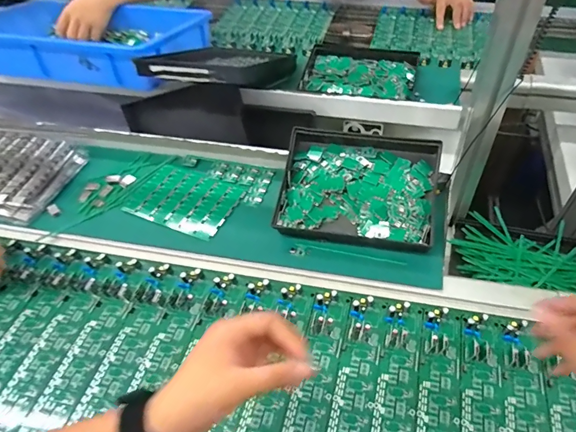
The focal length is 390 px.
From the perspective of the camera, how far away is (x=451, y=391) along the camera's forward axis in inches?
16.36

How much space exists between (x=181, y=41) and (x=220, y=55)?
0.11 meters

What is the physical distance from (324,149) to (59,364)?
1.498 feet

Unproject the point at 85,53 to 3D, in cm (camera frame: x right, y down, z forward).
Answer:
(-35.1, -28.8, 77.4)

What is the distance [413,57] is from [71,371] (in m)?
0.82

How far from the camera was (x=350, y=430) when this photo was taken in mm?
410

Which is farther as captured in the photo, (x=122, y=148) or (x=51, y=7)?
(x=51, y=7)

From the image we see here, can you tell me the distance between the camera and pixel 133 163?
74.3cm

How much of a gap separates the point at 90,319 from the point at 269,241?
25.7 centimetres

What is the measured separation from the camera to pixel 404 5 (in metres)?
1.05

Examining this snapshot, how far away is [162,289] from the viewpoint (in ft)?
1.87

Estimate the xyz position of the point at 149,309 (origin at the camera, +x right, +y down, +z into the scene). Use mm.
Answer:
(-182, 129, 554)

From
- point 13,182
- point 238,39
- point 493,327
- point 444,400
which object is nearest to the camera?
point 444,400

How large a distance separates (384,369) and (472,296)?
15.1 centimetres

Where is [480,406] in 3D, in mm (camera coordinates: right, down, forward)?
(219, 216, 401)

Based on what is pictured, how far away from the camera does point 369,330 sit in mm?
481

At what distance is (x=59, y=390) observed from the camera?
1.635ft

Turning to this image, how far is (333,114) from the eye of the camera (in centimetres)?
76.0

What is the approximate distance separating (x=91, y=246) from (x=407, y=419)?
20.10 inches

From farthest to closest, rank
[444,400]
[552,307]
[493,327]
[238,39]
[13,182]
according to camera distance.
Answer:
[238,39] > [13,182] > [493,327] > [444,400] > [552,307]

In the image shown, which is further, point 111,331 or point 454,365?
point 111,331

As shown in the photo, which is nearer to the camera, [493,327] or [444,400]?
[444,400]

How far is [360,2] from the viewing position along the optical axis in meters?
1.09
